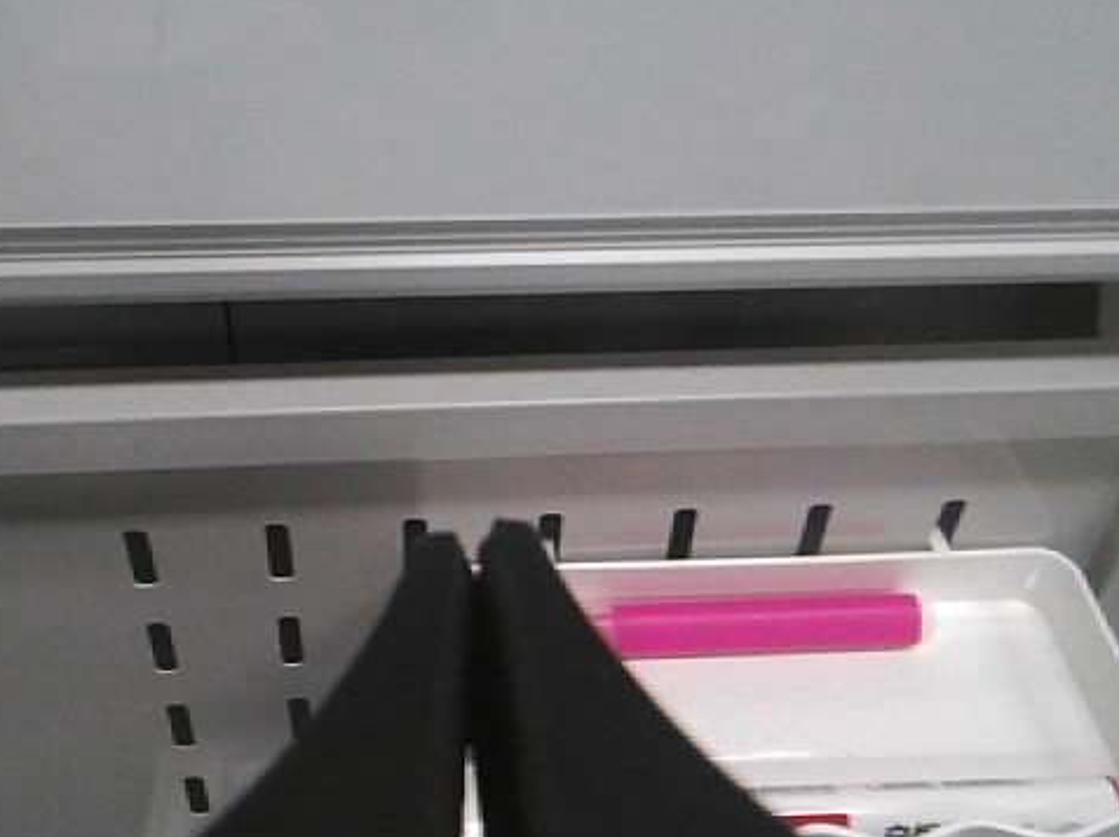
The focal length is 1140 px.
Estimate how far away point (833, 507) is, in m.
0.348
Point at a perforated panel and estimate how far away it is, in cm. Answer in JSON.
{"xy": [73, 561], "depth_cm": 34.2}
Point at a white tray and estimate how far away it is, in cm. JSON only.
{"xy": [1106, 704], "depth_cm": 32.6}
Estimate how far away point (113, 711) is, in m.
0.388
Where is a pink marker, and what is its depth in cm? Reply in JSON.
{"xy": [765, 624], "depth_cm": 34.5}
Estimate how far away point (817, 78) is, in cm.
25.6
